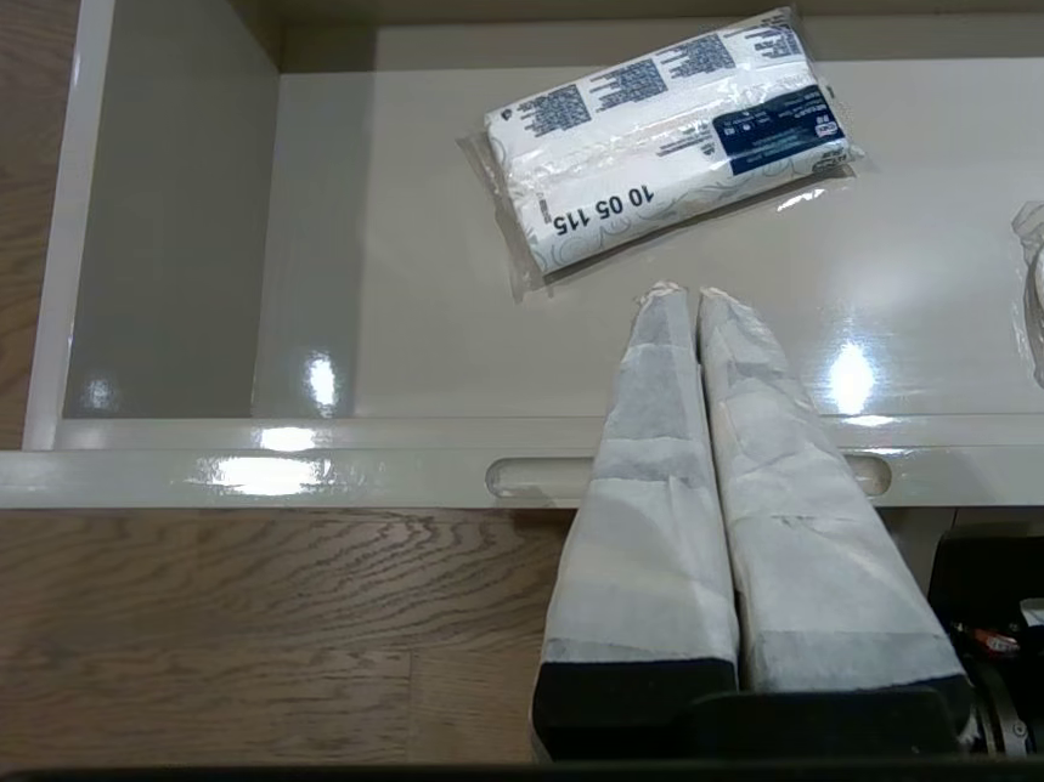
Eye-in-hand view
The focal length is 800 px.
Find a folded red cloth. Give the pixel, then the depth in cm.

I don't see a folded red cloth.

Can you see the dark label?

yes

